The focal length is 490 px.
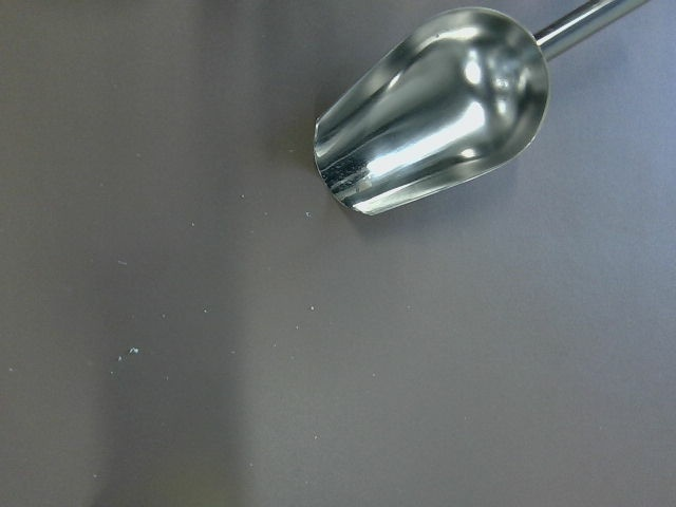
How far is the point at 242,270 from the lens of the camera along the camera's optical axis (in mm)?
322

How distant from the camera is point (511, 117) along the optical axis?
302mm

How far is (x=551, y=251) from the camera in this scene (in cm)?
33.6

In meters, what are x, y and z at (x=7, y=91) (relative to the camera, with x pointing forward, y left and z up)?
(0.310, 0.212, 0.103)

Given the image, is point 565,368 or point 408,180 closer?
point 408,180

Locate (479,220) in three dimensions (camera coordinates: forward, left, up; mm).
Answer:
(333, -95, 22)

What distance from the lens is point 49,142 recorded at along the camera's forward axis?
0.31 metres

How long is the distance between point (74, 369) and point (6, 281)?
7.1 cm

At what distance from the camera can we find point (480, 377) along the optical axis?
1.097 feet

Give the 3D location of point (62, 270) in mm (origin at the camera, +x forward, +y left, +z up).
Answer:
(314, 178, -12)

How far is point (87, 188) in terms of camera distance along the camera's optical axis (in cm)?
31.5

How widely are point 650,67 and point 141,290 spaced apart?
0.38 meters

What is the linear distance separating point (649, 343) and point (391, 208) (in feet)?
0.68

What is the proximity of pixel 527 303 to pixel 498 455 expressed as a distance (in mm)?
107

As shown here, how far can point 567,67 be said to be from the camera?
0.34 meters

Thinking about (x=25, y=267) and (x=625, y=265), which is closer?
(x=25, y=267)

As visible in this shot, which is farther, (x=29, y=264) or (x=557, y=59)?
(x=557, y=59)

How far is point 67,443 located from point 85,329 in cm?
7.5

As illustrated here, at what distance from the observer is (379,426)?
0.33m

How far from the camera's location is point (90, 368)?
31.6cm

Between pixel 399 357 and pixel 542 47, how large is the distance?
8.37 inches
